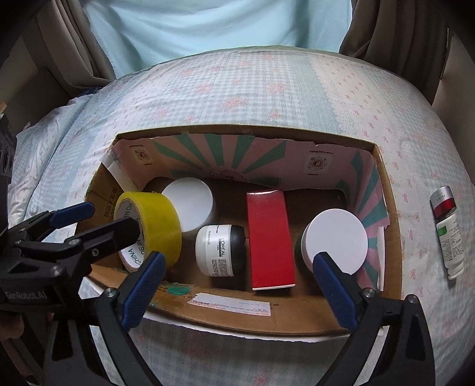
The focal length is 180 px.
Which way the yellow tape roll moves to reach the open cardboard box seen at 237,319, left or right in the image: right.
versus the open cardboard box seen at 237,319, the red carton seen at 270,237 in camera depth: farther
In this shot, the vertical image direction of the open cardboard box seen at 237,319 with respect to the red carton seen at 270,237 is down.
The translation of the yellow tape roll seen at 154,226 that puts it where the red carton seen at 270,237 is, in camera coordinates, is 11.0 centimeters to the right, 1.3 centimeters down and 1.7 centimeters forward.
